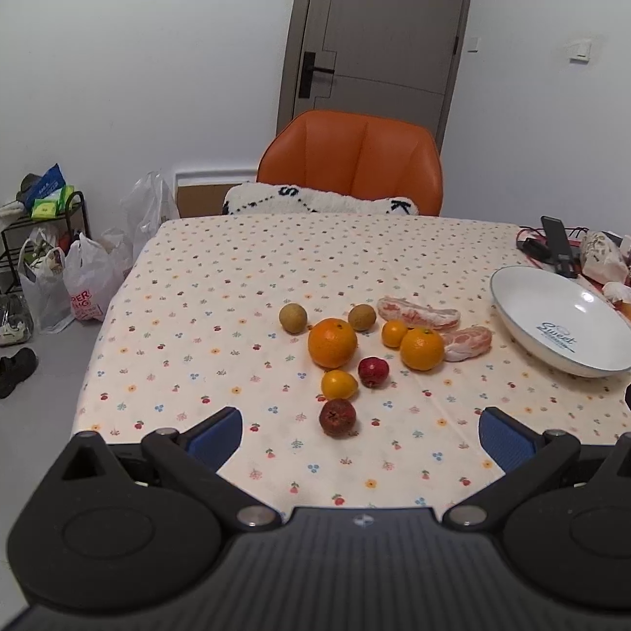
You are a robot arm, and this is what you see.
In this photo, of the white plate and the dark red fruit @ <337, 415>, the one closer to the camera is the dark red fruit.
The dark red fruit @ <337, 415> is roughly 25 mm across.
